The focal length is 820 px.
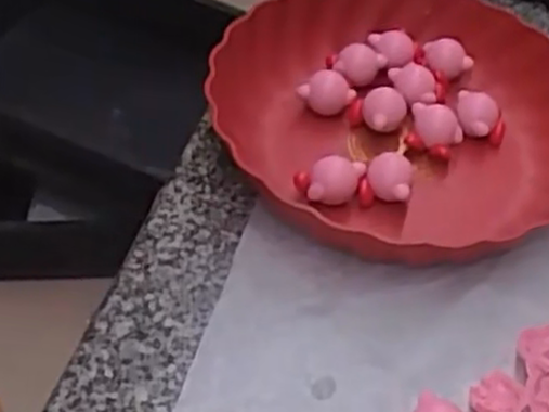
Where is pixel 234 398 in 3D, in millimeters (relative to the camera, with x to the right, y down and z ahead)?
(-19, 97, 421)

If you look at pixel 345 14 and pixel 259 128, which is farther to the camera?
pixel 345 14

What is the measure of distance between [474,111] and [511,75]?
2.60 inches

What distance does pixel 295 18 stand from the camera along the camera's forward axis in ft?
1.941

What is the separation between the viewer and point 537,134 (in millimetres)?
553

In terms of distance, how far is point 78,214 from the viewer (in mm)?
1405

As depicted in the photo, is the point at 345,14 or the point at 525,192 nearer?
the point at 525,192

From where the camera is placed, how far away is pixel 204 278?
47.0cm

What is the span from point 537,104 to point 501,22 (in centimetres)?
7.6

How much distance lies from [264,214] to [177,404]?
0.427ft

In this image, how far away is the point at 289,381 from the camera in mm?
426

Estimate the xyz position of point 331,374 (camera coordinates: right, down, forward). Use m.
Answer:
(0.030, 0.088, 0.427)

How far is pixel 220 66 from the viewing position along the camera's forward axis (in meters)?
0.521

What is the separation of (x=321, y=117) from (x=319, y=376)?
201 mm

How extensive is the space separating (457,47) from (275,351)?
0.906ft

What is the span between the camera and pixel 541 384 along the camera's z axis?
0.402 metres

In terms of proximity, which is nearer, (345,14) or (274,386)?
(274,386)

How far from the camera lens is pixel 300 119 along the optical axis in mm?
561

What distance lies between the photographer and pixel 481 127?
53.8cm

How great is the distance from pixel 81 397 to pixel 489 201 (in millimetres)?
264

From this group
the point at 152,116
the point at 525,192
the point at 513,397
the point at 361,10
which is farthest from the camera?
the point at 152,116

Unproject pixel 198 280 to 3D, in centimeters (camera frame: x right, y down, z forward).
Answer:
(-4.1, 4.2, 47.0)

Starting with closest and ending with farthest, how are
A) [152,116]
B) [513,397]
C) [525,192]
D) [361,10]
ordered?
[513,397] < [525,192] < [361,10] < [152,116]
